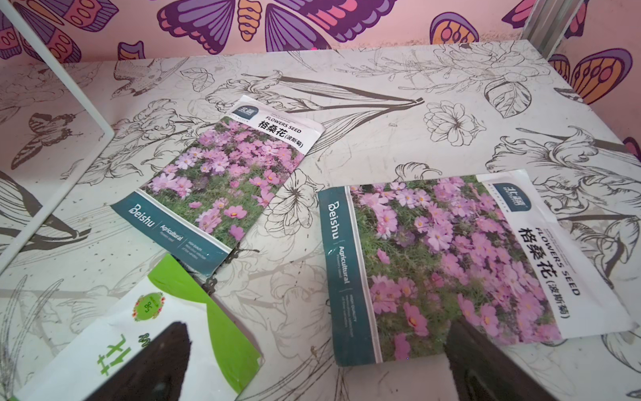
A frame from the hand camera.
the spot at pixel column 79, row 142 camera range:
28.6 centimetres.
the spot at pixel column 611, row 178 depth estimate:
22.3 centimetres.
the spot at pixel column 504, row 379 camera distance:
7.1 centimetres.
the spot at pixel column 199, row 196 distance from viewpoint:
23.1 centimetres.
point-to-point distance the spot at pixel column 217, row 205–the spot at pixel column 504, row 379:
20.7 centimetres.
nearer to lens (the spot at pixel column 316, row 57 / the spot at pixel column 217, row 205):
The spot at pixel column 217, row 205.
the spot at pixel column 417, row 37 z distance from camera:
38.8 centimetres.
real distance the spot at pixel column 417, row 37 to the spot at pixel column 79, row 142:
45.3 centimetres.
